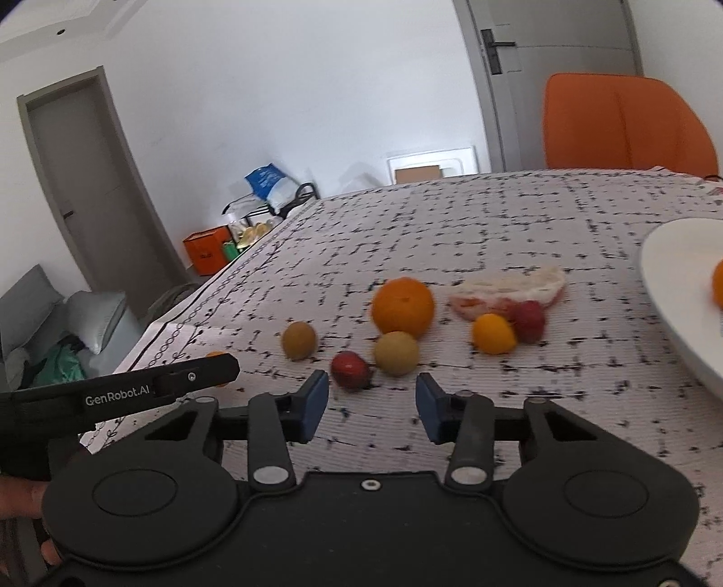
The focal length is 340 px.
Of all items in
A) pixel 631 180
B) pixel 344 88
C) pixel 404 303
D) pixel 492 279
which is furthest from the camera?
pixel 344 88

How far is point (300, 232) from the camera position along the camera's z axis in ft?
1.481

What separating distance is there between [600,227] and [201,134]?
7.761 ft

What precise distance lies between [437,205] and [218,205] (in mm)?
2238

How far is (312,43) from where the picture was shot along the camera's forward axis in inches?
53.93

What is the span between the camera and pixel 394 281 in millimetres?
220

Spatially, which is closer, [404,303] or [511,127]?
[404,303]

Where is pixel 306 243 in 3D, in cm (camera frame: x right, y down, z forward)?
(-8.1, -6.8, 41.3)

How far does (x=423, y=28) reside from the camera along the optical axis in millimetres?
1188

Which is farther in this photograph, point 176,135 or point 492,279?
point 176,135

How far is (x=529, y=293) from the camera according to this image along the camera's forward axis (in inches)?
7.81

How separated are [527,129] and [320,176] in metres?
1.164

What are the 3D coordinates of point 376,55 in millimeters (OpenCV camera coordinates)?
(23, -1186, 1340)

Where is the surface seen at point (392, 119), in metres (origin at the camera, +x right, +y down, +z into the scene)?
(0.109, -0.900, 1.533)

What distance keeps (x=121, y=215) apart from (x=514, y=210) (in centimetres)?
263.3

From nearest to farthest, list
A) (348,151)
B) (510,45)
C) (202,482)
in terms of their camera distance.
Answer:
1. (202,482)
2. (510,45)
3. (348,151)

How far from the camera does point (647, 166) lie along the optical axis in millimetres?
518

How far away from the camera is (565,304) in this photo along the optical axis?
20.3cm

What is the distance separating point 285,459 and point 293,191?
6.325 ft

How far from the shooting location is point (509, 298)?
199 millimetres

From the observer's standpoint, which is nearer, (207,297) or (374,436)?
(374,436)

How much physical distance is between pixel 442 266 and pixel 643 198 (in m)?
0.272

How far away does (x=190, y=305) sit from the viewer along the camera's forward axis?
0.368 m
